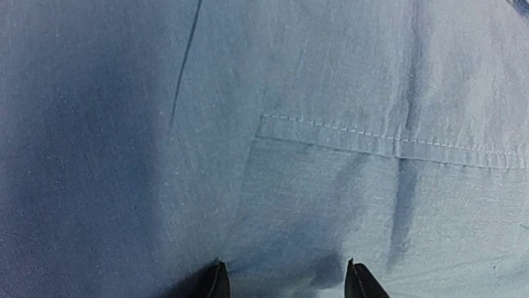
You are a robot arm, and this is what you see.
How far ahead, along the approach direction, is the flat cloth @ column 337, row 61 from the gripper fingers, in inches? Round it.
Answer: approximately 2 in
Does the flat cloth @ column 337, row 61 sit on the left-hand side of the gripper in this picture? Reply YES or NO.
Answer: NO
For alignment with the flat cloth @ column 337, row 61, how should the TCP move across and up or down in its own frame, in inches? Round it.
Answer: right 1 in and up 2 in
